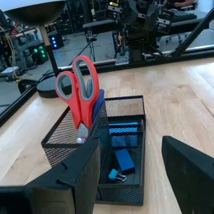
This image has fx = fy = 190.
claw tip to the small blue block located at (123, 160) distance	8.1 inches
